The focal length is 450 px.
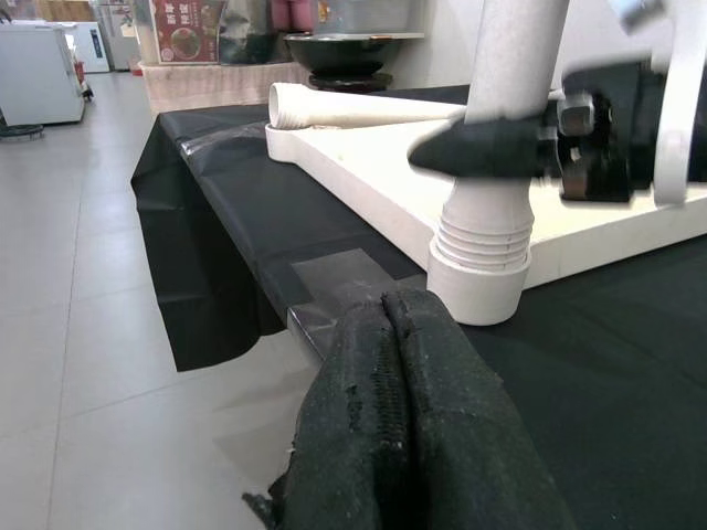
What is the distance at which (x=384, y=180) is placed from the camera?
0.391 metres

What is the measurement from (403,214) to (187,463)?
2.695 feet

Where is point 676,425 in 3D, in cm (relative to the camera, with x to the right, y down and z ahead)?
(13.7, 7.0, 19.0)

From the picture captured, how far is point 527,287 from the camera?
0.900 ft

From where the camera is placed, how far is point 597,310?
25.8 cm

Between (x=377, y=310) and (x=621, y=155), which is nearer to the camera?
(x=377, y=310)

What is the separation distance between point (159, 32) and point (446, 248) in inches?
51.68

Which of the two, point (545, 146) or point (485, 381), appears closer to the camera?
point (485, 381)

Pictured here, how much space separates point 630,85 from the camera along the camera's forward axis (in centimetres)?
16.5

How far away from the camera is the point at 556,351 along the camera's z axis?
0.745ft

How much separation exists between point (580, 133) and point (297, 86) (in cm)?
36.9

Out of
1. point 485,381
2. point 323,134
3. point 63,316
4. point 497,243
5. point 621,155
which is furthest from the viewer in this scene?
point 63,316

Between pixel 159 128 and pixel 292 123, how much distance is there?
0.317 meters

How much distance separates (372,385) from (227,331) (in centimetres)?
91.5

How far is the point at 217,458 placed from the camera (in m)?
0.897

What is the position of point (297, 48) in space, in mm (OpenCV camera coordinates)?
(-172, -613, 1264)

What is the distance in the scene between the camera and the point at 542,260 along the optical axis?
26.9 centimetres

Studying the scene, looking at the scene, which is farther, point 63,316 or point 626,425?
point 63,316

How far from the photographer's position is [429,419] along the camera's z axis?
0.061 m

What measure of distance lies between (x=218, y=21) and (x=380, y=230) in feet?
4.050

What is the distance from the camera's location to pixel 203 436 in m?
0.945

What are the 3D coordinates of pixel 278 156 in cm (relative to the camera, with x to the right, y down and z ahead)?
(-8.4, -11.4, 47.6)

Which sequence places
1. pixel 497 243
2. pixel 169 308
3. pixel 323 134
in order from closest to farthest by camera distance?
pixel 497 243
pixel 323 134
pixel 169 308
